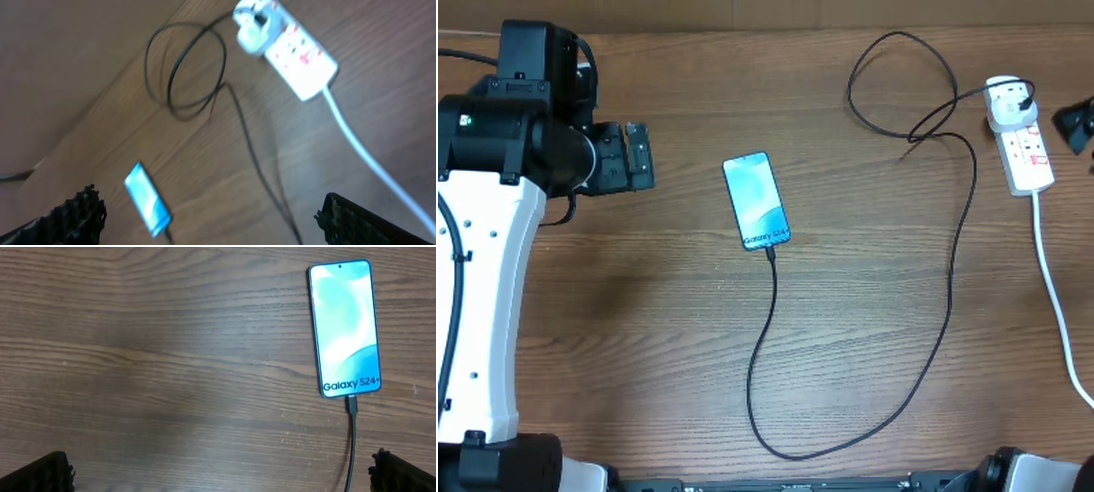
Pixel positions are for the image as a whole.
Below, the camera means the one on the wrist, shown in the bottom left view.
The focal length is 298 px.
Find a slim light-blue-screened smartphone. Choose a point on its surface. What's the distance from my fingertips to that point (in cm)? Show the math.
Where the fingertips would meet: pixel (211, 469), depth ≈ 9.5 cm
Slim light-blue-screened smartphone: pixel (344, 327), depth ≈ 34.8 cm
Forward = object depth - fingertip depth = 34.8 - 9.5 = 25.3 cm
Right of the fingertips ≈ 15.5 cm
Down from the fingertips ≈ -7.7 cm
Distance = sqrt(forward^2 + right^2 + down^2) = sqrt(25.3^2 + 15.5^2 + (-7.7)^2) = 30.7 cm
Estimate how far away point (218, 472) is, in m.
0.36
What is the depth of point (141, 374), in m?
0.34
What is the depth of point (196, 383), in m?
0.35
